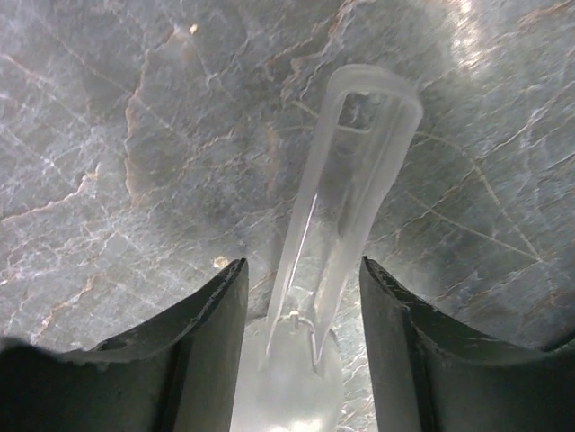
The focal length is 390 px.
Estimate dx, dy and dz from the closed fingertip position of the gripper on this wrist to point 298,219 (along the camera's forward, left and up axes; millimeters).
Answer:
(0, 2, 18)

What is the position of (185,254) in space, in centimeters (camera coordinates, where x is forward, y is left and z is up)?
(15.7, 4.0, -1.5)

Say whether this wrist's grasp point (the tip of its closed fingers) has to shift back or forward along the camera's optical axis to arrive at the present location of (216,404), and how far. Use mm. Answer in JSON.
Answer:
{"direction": "back", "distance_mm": 55}

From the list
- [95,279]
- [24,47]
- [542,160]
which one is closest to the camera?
[24,47]

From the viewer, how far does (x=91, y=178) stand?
0.457ft

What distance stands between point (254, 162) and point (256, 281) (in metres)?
0.054

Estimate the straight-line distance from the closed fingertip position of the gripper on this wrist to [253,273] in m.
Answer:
0.025

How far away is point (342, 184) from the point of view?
14.2 cm

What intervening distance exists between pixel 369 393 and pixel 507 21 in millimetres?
185

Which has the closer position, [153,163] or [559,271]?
[153,163]

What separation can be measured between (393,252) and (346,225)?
2.5 centimetres

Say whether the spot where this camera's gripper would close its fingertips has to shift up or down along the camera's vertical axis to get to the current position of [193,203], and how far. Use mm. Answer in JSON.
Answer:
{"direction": "up", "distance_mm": 23}

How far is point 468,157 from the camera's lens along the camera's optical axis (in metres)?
0.137

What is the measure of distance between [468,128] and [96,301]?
0.538 feet

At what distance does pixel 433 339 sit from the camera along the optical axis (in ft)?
0.238

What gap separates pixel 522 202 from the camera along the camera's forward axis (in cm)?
14.7

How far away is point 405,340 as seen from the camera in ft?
0.257

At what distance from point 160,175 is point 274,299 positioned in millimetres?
71

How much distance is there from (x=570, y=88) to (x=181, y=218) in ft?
0.471

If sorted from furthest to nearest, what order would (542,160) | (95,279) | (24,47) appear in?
(95,279) > (542,160) > (24,47)

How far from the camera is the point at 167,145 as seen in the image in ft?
0.437

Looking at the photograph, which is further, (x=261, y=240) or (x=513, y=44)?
(x=261, y=240)

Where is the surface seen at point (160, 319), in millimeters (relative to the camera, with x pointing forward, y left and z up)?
(89, 29, -23)

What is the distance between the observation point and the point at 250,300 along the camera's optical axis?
17.1 cm

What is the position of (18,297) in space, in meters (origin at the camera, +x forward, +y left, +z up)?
(0.168, 0.113, -0.034)

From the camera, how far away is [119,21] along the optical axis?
4.46 inches
